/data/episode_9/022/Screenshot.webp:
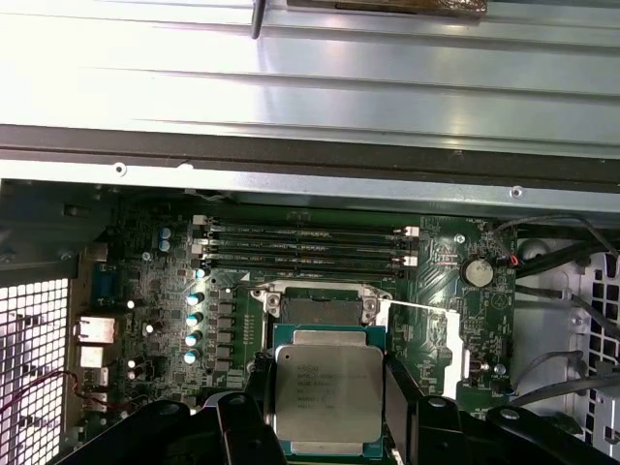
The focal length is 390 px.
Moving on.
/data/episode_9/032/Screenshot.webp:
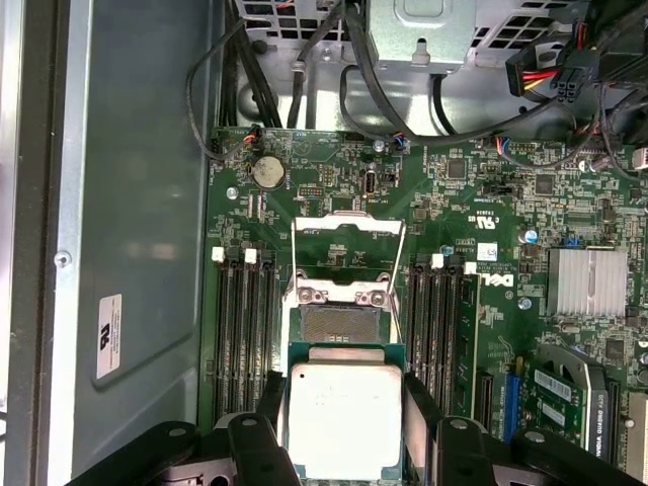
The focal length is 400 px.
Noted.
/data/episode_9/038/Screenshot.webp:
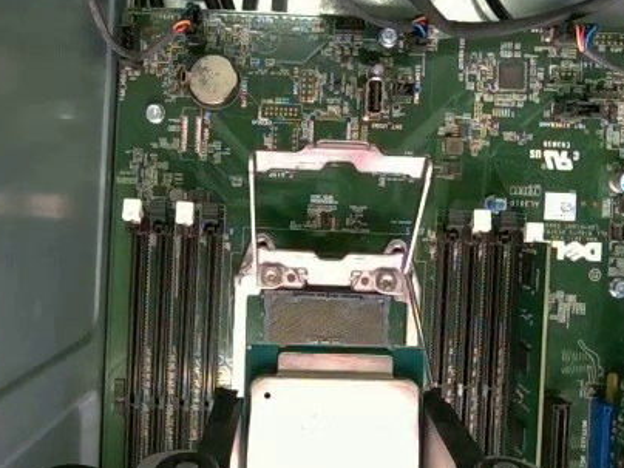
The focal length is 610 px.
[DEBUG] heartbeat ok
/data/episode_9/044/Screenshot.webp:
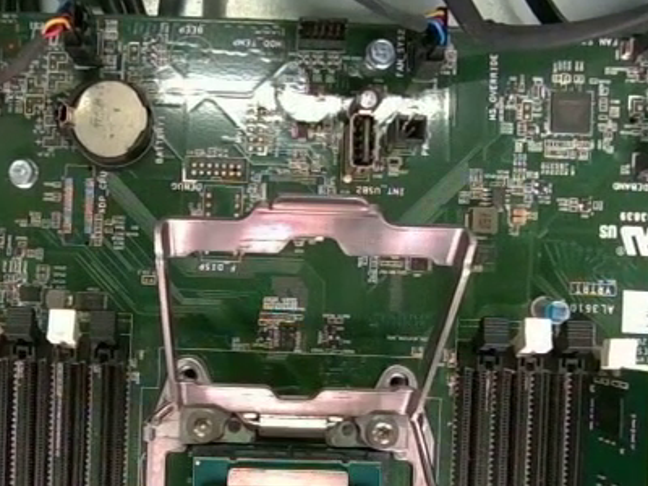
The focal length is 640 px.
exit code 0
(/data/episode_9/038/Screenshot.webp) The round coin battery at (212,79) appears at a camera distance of 9.6 inches.
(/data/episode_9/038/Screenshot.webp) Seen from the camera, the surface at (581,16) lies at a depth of 9.6 inches.
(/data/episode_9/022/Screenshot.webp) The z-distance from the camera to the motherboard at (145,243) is 11.1 inches.
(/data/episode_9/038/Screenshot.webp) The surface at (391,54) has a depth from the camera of 9.9 inches.
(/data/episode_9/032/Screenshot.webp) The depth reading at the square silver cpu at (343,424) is 5.8 inches.
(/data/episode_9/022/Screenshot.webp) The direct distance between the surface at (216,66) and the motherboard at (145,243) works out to 6.0 inches.
